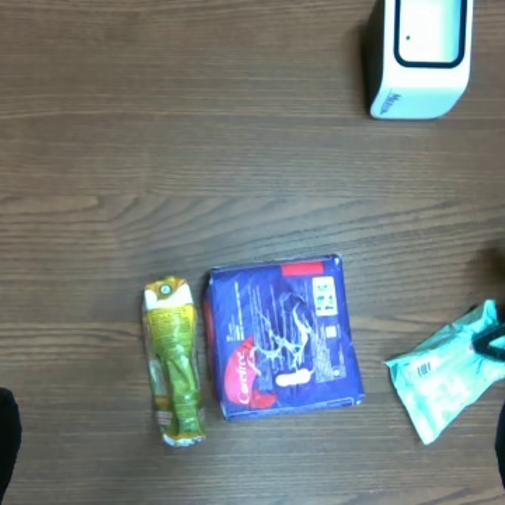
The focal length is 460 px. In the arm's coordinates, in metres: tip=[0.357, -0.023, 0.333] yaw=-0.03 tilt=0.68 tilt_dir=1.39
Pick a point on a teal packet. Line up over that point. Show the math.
Teal packet: at (442, 373)
Spot straight below the gripper: (206, 366)
Offset right in the image ~ 0.223 m
Offset up in the image ~ -0.005 m
Image right, in the arm's axes = (cos(yaw), sin(yaw)) = (cos(-0.03), sin(-0.03)) = (1.000, -0.030)
Image up, in the arm's axes = (-sin(yaw), cos(yaw)) = (0.030, 1.000)
Move = offset right * image right + offset up * image up = 0.223 * (1.000, -0.030) + (-0.005) * (0.030, 1.000) = (0.223, -0.012) m
Target = tip + move = (0.357, -0.023) + (0.223, -0.012) = (0.580, -0.035) m
Length of the move = sqrt(0.223**2 + (-0.012)**2) = 0.223 m
Lined up to begin with (within 0.02 m)? 0.223 >= 0.02, so no
